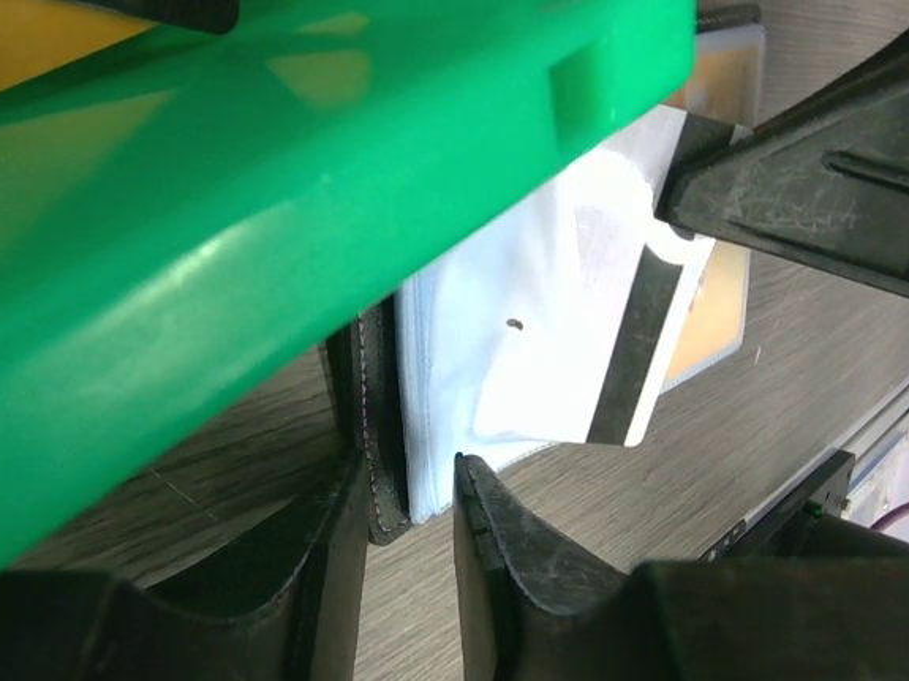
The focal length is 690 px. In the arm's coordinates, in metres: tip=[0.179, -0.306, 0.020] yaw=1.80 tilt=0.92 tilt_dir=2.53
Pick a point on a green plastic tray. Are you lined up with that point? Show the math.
Green plastic tray: at (33, 283)
Spot straight below the gripper: (400, 463)
Gap right in the image ≈ -0.084 m
Gap up in the image ≈ 0.058 m
Image right, in the arm's axes = (cos(yaw), sin(yaw)) = (cos(1.80), sin(1.80)) = (-0.227, 0.974)
Image up, in the arm's axes = (-sin(yaw), cos(yaw)) = (-0.974, -0.227)
Move = gap right × image right + gap up × image up = -0.084 × (-0.227, 0.974) + 0.058 × (-0.974, -0.227) = (-0.037, -0.095) m
Goal = tip + move = (0.179, -0.306) + (-0.037, -0.095) = (0.142, -0.401) m
Length of the move = √((-0.037)² + (-0.095)²) = 0.102 m
Lined up (within 0.02 m)? 0.102 ≥ 0.02, so no
